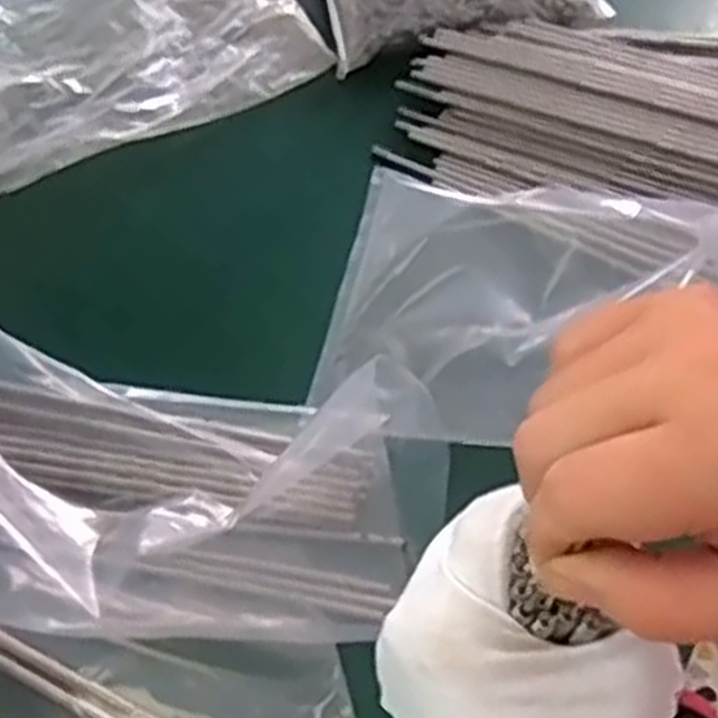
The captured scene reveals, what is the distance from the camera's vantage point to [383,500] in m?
0.557

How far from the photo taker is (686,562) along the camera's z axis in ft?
0.798

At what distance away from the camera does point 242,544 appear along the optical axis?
1.793 feet

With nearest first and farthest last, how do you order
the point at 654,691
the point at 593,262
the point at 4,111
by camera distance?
1. the point at 654,691
2. the point at 593,262
3. the point at 4,111

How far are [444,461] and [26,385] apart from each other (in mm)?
245

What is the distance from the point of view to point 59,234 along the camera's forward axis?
24.70 inches

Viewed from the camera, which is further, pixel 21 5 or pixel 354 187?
pixel 21 5

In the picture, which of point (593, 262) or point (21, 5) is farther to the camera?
point (21, 5)

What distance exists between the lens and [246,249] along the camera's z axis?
2.109 ft

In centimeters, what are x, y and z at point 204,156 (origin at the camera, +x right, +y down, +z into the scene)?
(-10.2, -13.4, 67.5)

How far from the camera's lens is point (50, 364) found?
1.928 feet

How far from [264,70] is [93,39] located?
13.2cm

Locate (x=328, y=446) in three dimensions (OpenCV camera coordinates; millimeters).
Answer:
(-17, 49, 571)

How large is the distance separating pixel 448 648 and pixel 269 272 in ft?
1.271

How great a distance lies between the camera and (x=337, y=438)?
0.572m

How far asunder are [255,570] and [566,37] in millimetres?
409

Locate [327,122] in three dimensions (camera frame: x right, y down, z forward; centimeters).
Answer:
(-2.2, -15.9, 69.2)

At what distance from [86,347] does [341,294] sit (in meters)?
0.157

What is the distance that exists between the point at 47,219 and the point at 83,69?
14.1cm

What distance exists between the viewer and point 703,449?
0.740 feet

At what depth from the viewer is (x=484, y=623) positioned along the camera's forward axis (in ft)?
0.924

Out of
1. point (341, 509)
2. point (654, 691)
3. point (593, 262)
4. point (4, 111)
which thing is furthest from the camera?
point (4, 111)
